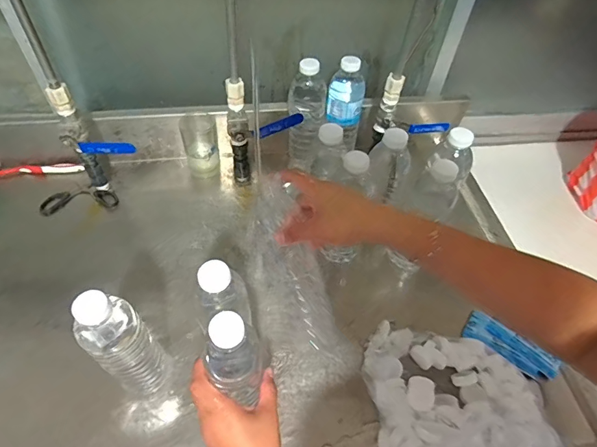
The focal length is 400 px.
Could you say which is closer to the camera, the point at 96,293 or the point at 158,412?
the point at 96,293

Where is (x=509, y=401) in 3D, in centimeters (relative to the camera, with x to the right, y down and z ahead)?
(26.1, 22.2, 50.0)

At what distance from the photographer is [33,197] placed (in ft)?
2.27

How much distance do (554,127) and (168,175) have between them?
2.775 ft

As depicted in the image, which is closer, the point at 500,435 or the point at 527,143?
the point at 500,435

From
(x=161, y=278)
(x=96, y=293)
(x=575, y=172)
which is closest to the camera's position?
(x=96, y=293)

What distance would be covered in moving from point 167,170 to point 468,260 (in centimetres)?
57.1

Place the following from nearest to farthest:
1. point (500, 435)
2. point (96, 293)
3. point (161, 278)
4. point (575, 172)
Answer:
point (96, 293), point (500, 435), point (161, 278), point (575, 172)

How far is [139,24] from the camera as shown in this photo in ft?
2.80

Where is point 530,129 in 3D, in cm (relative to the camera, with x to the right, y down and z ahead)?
(52.4, -21.2, 91.4)

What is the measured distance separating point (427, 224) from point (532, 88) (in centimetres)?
91.0

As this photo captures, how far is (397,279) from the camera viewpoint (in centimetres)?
62.4

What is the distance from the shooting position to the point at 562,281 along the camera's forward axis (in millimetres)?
367

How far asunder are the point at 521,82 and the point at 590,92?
17.9cm

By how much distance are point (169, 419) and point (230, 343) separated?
223 mm

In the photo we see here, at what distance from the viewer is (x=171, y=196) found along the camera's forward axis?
727 millimetres

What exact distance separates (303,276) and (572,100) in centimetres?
98.8

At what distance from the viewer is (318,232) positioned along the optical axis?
0.41 m

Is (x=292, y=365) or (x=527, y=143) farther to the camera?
(x=527, y=143)

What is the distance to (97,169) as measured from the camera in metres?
0.68

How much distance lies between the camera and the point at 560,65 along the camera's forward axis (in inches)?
39.93

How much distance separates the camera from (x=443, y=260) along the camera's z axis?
0.40 m

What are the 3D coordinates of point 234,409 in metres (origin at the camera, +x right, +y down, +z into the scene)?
(-0.064, 0.186, 0.399)
